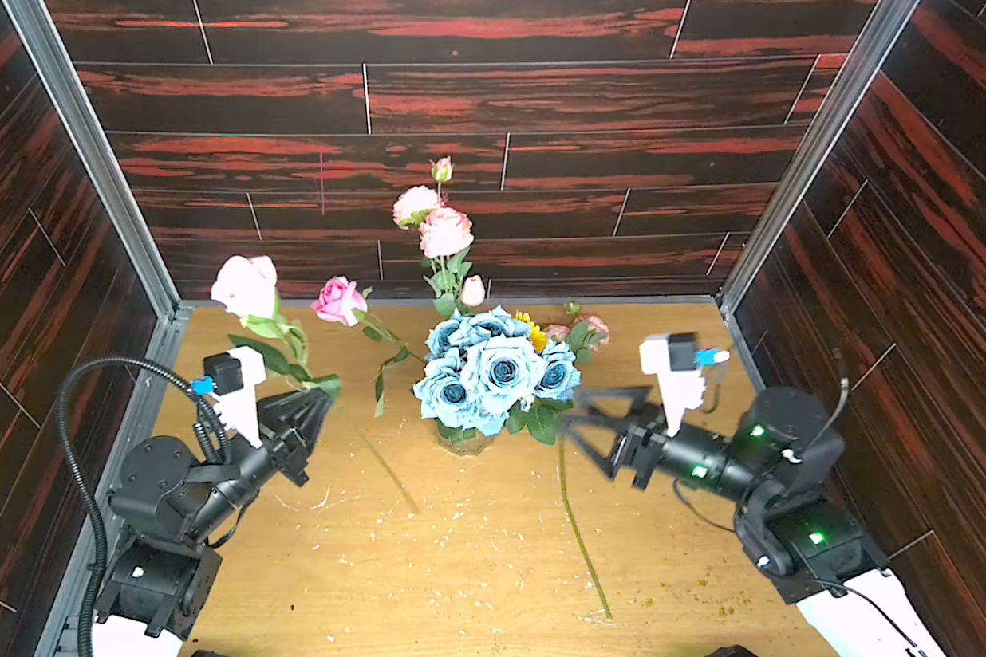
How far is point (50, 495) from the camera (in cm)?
87.9
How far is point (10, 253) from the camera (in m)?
0.794
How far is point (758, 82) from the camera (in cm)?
88.7
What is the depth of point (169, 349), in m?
1.180
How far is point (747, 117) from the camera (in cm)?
94.3
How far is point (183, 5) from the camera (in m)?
0.804
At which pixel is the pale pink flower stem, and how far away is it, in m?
(585, 335), 1.086 m
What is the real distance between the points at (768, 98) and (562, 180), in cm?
32.9
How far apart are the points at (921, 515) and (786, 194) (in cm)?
55.7
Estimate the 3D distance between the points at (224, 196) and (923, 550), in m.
1.182
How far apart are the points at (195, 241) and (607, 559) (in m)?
0.928
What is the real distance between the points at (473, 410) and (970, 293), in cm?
61.9
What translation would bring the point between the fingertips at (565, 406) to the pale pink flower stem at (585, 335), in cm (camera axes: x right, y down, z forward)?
15.2, -9.4, 46.5
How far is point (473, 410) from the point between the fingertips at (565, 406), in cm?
10.4
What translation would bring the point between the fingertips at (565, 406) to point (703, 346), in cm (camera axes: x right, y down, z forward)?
10.9, -6.2, -7.7
